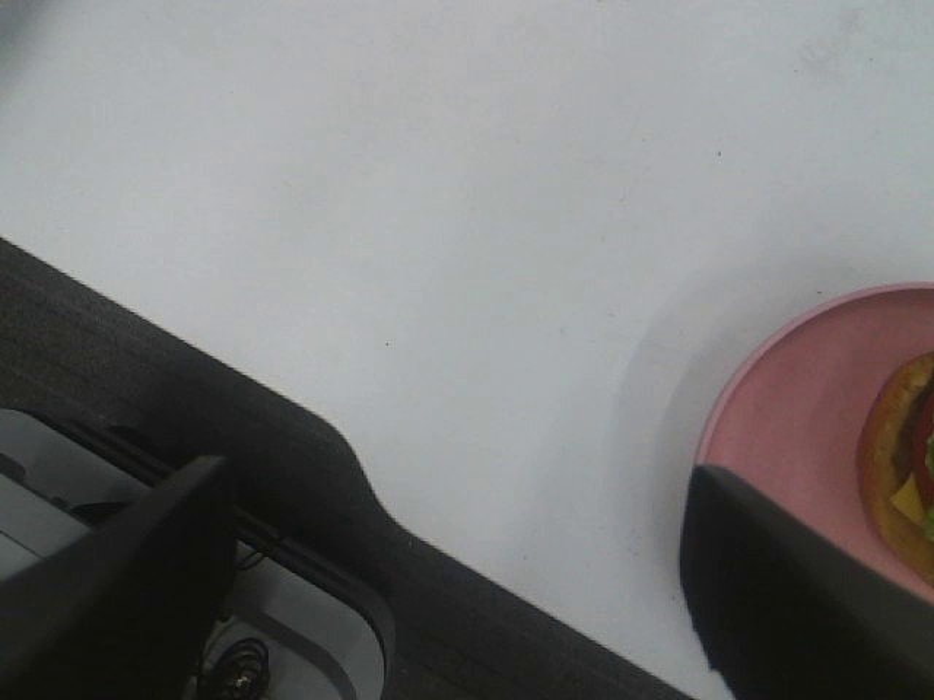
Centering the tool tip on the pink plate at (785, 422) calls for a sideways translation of 14.6 cm to the right.
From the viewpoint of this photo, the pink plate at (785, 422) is 32.8 cm away.
